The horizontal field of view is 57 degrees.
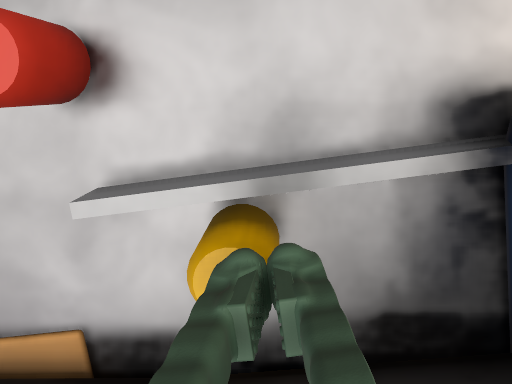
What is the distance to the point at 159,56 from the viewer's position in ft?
0.782

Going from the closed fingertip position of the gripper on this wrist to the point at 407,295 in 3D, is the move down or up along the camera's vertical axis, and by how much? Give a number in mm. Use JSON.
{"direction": "down", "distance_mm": 24}

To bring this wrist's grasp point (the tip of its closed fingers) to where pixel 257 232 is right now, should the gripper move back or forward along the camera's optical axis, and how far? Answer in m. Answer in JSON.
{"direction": "forward", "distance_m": 0.041}

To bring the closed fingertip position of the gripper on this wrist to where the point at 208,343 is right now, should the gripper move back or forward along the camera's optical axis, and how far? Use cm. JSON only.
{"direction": "back", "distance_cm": 5.3}

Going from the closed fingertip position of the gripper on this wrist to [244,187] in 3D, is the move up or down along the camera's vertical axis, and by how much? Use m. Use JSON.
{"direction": "up", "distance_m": 0.034}

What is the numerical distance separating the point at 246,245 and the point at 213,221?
4.3cm

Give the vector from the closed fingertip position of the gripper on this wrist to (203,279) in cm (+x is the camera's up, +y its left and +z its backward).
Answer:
(-0.4, 2.7, -2.7)

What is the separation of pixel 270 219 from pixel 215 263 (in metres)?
0.059

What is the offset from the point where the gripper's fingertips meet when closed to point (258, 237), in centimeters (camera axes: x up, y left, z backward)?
(1.2, 0.4, -3.5)

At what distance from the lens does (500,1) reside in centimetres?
22.5

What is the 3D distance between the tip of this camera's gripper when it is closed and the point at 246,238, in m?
0.033

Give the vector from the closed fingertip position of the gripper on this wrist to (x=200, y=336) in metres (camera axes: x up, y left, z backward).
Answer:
(-0.005, 0.019, 0.050)

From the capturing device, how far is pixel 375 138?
241 mm

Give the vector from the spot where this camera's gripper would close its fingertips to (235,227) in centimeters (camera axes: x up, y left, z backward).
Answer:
(1.6, 1.4, -3.8)

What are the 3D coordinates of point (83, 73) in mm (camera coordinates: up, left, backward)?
(58, 85, -234)

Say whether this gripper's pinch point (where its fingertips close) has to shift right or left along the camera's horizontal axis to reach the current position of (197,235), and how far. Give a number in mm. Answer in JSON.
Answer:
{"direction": "left", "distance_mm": 37}

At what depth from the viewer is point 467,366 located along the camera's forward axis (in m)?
0.225

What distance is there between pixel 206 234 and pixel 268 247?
30 mm

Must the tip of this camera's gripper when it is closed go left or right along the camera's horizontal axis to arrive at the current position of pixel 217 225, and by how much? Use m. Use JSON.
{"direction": "left", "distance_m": 0.023}

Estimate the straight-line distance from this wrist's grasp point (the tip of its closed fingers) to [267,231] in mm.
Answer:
55
